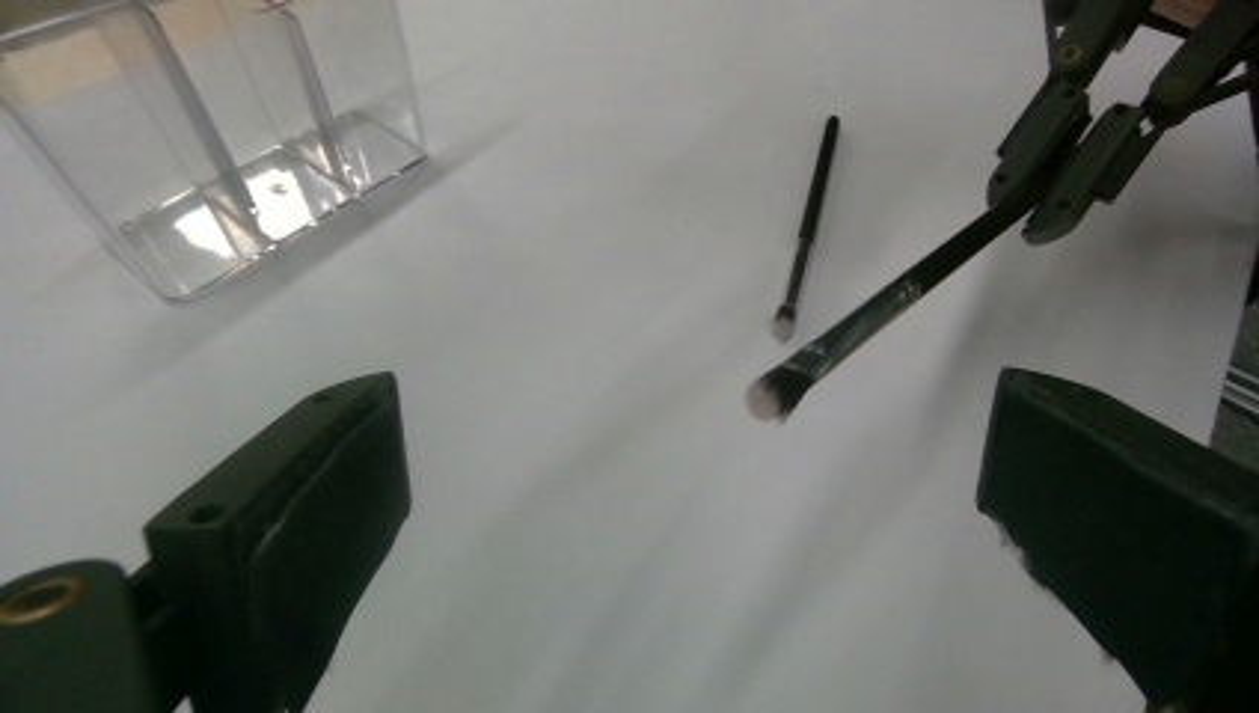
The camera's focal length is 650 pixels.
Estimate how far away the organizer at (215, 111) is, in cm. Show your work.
Actual size ≈ 13.7 cm
Edges: (40, 150), (423, 150)
Size in the image = 423 - 40 = 383 px
Depth = focal length · actual size / size in the image = 650 · 13.7 / 383 = 23.3 cm
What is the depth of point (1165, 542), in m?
0.07
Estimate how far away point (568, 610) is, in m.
0.19
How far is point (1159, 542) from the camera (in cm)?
6.6
